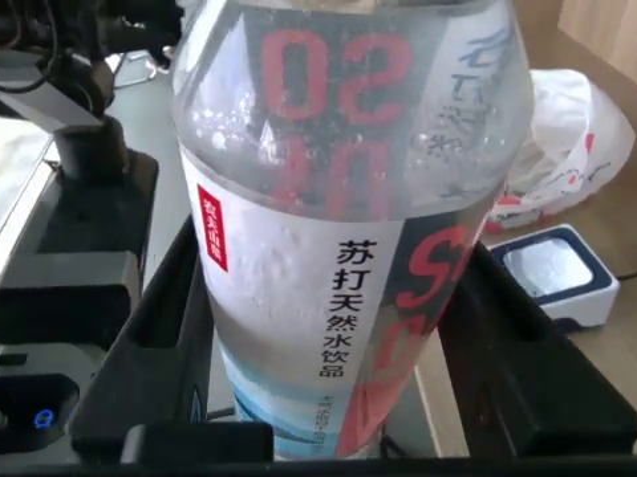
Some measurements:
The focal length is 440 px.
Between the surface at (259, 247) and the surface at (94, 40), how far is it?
18.0 inches
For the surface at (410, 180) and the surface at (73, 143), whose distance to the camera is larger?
the surface at (73, 143)
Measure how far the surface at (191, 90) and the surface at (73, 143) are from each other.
20.9 inches
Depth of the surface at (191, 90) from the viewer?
2.6 inches
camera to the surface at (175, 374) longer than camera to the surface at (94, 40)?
no
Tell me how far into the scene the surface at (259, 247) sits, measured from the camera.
2.7 inches
